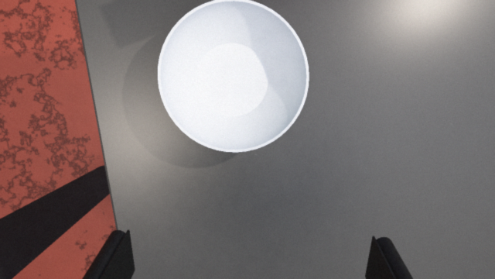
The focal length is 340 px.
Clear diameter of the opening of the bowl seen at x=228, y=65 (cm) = 10.8 cm
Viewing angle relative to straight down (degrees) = 9 deg
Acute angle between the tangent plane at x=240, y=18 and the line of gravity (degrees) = 43 deg
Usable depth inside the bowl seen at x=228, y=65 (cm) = 2.7 cm
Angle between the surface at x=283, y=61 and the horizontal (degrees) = 44 deg
